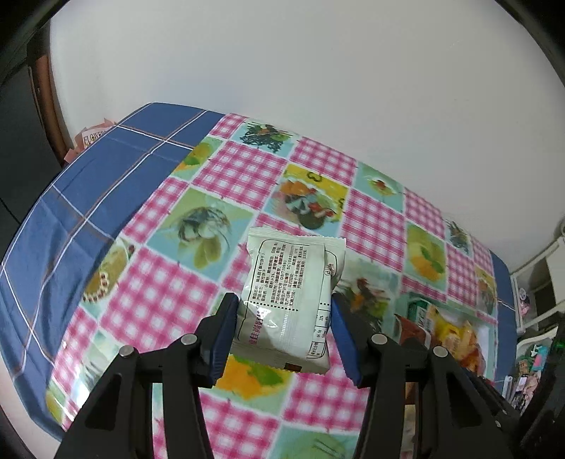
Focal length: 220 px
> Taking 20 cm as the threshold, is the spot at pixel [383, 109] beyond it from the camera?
yes
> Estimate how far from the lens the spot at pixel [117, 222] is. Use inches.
Maybe 10.2 in.
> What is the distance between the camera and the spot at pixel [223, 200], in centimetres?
It's about 31.5 cm away.
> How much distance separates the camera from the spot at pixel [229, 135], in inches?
Somewhere near 15.0 in.
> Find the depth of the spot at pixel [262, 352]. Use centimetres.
Roughly 10.3 cm.
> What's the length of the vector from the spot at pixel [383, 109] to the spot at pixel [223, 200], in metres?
It comes to 0.337 m.
